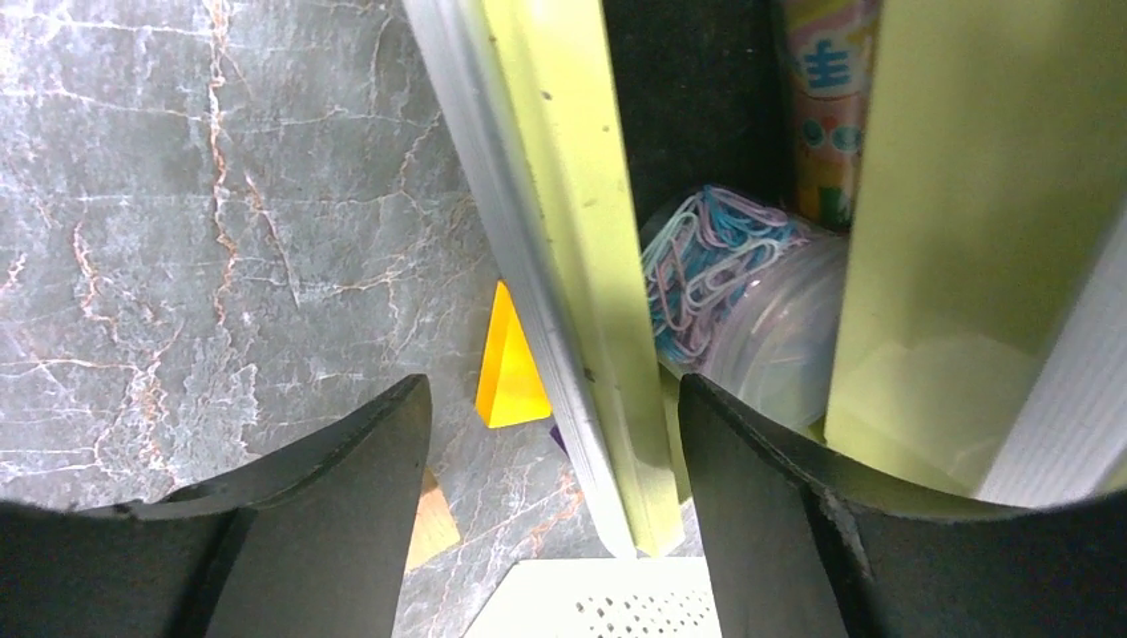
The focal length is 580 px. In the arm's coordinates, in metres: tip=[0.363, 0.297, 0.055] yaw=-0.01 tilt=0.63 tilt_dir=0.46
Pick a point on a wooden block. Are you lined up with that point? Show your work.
Wooden block: pixel (436, 537)
Where the gripper would land, going straight down: (554, 385)
Offset right in the image ≈ -0.034 m
Offset up in the image ≈ -0.058 m
Image right, in the arm's axes = (cos(yaw), sin(yaw)) = (cos(-0.01), sin(-0.01)) = (1.000, -0.010)
Image up, in the arm's axes = (-sin(yaw), cos(yaw)) = (0.010, 1.000)
Move = offset right × image right + offset up × image up = -0.034 × (1.000, -0.010) + (-0.058) × (0.010, 1.000) = (-0.035, -0.058) m
New position = tip + move = (0.363, 0.297) + (-0.035, -0.058) = (0.328, 0.239) m
Length of the move = √((-0.035)² + (-0.058)²) = 0.068 m
Lined up (within 0.02 m)? 0.068 ≥ 0.02, so no
